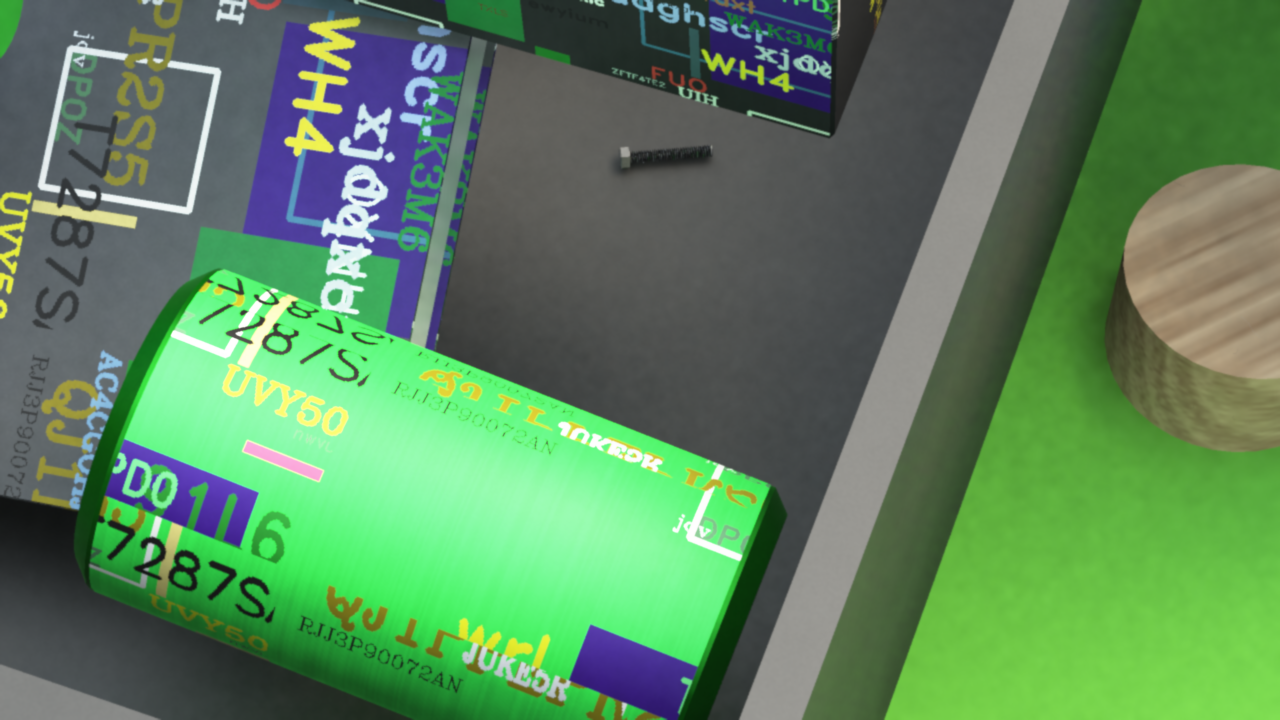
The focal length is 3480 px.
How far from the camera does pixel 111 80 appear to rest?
0.72 metres

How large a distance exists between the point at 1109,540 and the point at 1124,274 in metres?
0.06

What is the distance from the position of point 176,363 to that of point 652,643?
101 millimetres

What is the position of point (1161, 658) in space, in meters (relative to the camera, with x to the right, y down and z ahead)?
(0.111, 0.064, 0.742)

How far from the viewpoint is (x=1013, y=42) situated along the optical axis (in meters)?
0.61

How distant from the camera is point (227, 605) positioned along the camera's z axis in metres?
0.64

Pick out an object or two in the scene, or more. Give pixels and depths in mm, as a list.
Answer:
- can [414, 521]: 629 mm

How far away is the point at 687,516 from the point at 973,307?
2.55 inches

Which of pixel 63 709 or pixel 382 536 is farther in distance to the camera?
pixel 382 536

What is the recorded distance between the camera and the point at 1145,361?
0.76 m

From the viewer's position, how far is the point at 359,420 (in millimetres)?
634

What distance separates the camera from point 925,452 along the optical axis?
0.62 m

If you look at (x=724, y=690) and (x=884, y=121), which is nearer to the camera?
(x=724, y=690)

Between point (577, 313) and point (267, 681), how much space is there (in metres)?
0.11

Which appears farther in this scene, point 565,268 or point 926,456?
point 565,268

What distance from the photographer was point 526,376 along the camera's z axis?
772 millimetres

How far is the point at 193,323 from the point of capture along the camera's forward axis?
0.64 metres

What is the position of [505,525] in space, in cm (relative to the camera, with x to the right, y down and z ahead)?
(-2.4, 3.0, 62.9)
